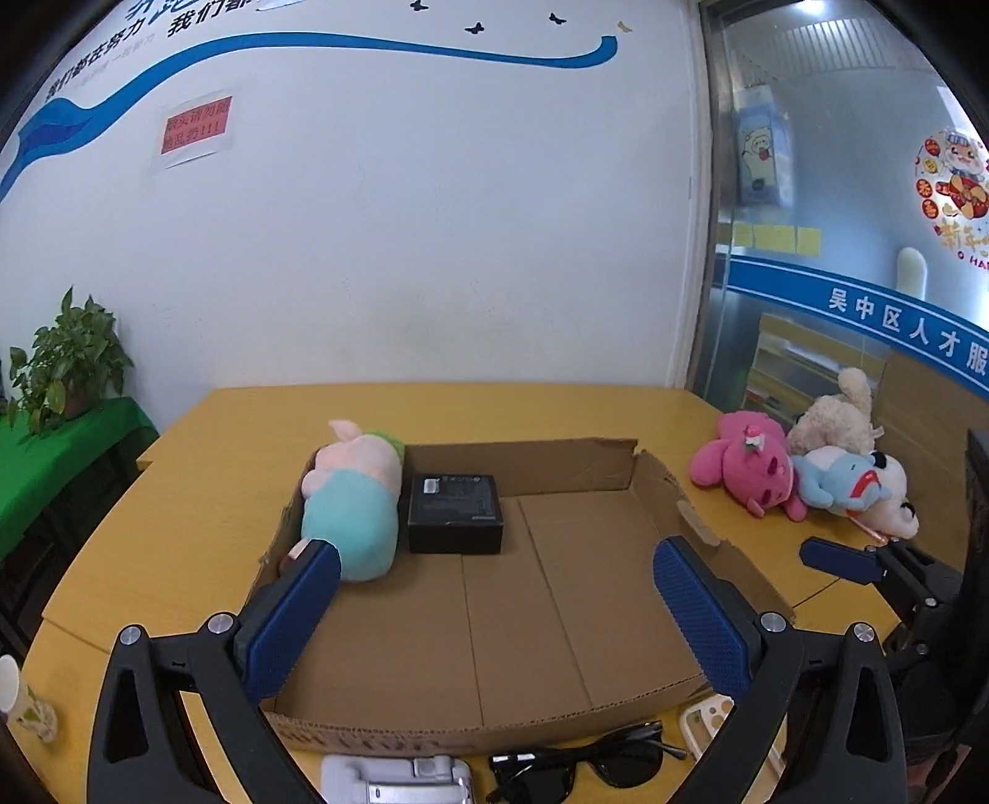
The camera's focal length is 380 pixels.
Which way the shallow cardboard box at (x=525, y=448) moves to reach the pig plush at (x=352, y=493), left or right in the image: left.
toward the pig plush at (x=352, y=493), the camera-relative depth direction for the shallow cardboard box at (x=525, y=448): closer
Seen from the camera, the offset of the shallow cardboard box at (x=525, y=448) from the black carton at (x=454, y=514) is 85 mm to the right, 66 mm up and 104 mm forward.
